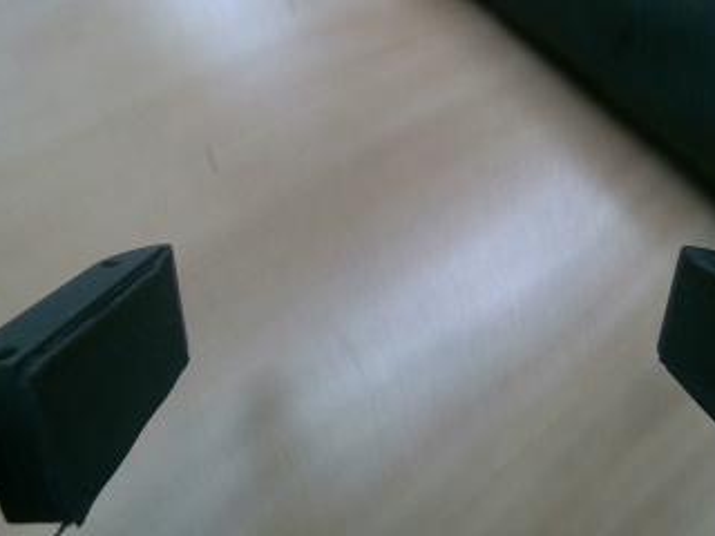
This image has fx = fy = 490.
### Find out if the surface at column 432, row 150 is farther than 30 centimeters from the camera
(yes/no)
No.

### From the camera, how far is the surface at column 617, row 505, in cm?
Roughly 10.6 centimeters from the viewpoint.

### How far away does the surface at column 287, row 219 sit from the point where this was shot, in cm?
Somewhere near 14.7 centimeters.

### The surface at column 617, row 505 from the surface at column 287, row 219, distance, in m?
Estimated: 0.113 meters.

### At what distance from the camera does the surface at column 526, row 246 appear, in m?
It's about 0.135 meters away.

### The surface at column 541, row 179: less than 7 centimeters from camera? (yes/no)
No.

